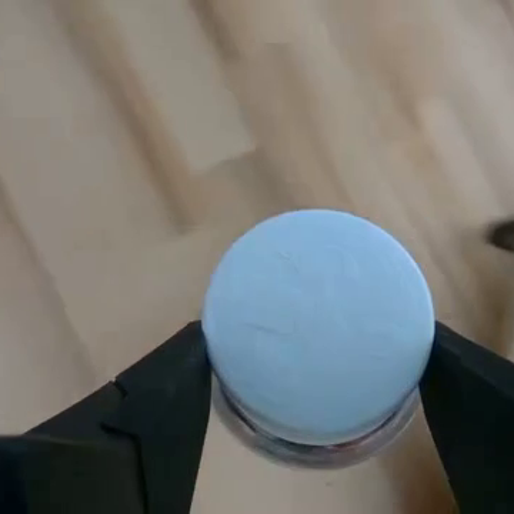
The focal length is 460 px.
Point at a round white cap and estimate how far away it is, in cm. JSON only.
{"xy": [317, 309], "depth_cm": 9.6}
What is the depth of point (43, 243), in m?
0.24
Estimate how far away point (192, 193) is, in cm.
25.8
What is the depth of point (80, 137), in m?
0.25
